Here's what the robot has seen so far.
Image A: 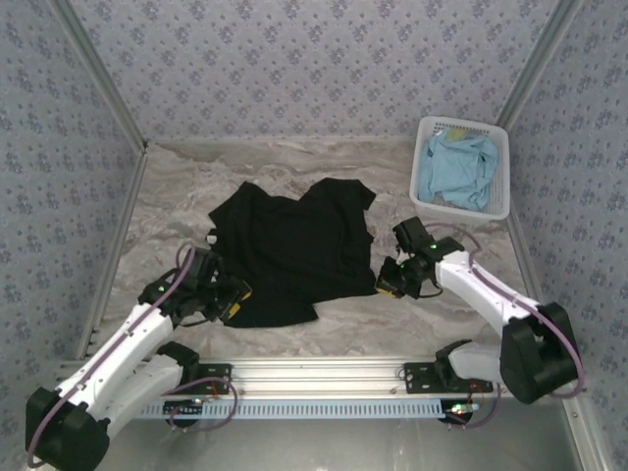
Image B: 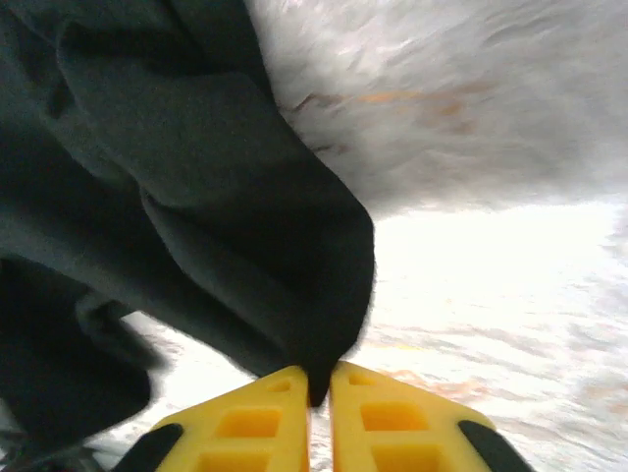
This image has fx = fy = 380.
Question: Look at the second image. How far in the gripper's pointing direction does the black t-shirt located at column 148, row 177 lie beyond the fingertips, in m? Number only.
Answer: 0.053

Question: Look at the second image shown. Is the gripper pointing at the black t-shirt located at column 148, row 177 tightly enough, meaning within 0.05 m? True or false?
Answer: False.

